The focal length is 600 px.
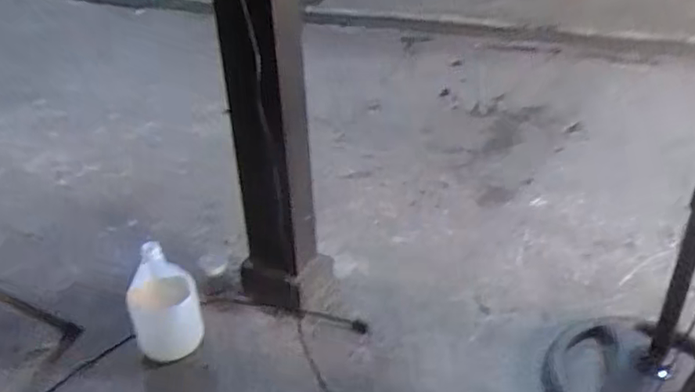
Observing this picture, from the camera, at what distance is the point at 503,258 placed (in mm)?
1833

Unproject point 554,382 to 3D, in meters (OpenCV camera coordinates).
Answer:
(0.470, 0.424, 1.370)

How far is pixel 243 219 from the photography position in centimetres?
200.2

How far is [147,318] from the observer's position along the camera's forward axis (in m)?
1.561

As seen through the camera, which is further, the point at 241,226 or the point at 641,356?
the point at 241,226

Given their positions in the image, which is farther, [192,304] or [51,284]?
[51,284]

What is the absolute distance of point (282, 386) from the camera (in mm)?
1413

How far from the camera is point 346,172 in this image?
2.719 metres

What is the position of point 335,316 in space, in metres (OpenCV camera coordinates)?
(-0.033, 0.327, 1.639)

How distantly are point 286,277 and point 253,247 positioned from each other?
0.373 metres

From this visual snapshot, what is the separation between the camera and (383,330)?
1.614 metres

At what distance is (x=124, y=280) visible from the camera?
6.671 feet

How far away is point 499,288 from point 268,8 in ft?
3.350

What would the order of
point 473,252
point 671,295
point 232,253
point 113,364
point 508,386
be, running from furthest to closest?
1. point 232,253
2. point 473,252
3. point 113,364
4. point 508,386
5. point 671,295

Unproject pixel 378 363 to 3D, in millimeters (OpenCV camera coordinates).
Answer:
(76, 412, 1487)

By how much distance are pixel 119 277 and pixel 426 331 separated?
1.070 m

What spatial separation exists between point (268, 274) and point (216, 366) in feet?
1.052

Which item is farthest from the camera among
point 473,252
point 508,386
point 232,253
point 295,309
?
point 232,253

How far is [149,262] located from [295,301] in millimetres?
421

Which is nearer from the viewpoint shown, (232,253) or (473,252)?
(473,252)

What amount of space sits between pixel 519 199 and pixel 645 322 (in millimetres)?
824

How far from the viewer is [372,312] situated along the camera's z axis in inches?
65.64

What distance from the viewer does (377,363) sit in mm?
1488
